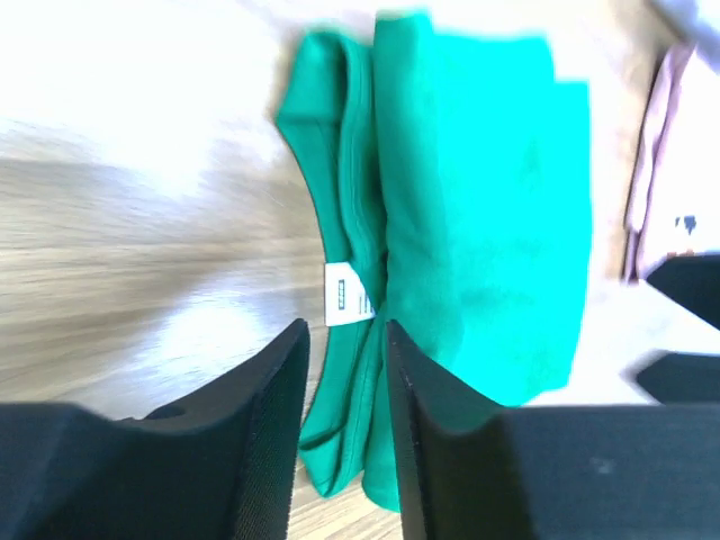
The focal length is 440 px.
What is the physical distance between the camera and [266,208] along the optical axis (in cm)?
18.6

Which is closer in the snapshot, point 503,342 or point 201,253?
point 201,253

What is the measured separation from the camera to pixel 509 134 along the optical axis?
0.245 m

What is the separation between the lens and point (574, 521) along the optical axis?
0.029 metres

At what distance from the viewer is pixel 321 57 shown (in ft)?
0.590

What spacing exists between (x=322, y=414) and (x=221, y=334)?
0.095m

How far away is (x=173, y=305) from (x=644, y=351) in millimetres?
622

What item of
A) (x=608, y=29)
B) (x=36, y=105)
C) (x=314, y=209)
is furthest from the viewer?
(x=608, y=29)

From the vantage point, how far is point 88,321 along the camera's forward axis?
0.151 meters

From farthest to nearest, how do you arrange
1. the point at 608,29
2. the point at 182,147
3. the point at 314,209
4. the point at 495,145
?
1. the point at 608,29
2. the point at 495,145
3. the point at 314,209
4. the point at 182,147

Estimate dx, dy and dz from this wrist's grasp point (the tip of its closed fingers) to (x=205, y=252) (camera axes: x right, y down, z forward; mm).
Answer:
(-56, -26, 23)

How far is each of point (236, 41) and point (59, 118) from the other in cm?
6.9

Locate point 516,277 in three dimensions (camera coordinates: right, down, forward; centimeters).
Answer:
(9.5, 0.1, 27.2)

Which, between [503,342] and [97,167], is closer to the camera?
[97,167]

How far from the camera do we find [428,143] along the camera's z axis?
0.177 meters

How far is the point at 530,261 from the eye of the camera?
279 mm

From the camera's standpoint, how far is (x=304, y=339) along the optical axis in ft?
0.415

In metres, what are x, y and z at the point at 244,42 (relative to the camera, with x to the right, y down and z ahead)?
(-0.046, -0.090, 0.167)

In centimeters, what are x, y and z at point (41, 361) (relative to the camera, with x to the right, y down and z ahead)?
(-10.6, 2.8, 14.4)

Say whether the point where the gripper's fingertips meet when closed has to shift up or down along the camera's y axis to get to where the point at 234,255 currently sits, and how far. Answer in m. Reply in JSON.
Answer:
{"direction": "up", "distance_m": 0.025}

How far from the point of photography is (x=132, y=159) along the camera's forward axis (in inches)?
5.90

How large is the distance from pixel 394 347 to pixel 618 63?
1.295 feet

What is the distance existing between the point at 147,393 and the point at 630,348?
0.566 m

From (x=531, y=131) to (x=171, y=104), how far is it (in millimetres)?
198

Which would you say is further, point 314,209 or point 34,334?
point 314,209

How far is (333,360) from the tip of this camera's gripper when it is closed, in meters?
0.071

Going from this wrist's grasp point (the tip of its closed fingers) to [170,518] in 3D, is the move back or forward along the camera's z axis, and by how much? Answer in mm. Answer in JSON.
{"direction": "back", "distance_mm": 117}
